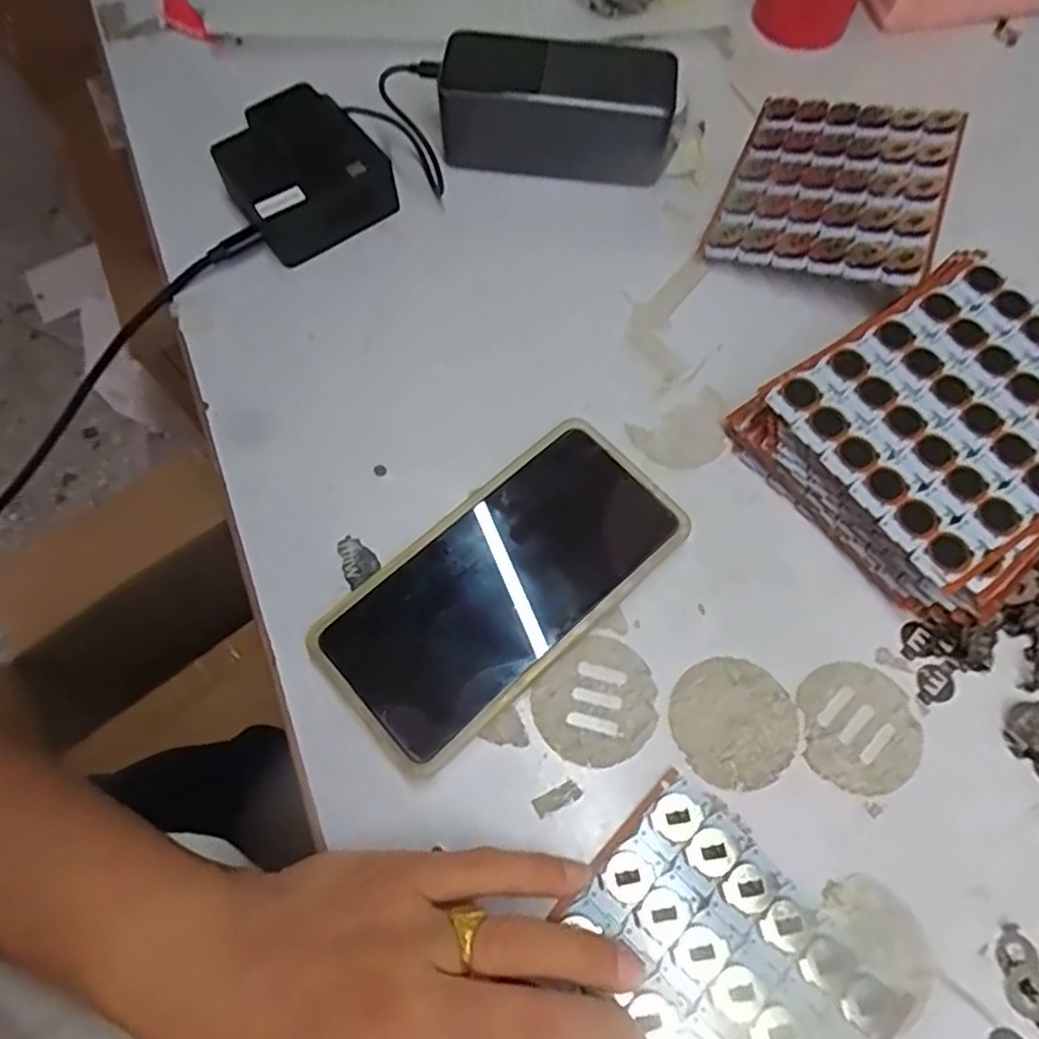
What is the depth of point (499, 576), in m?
0.30
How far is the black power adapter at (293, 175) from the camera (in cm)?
38.8
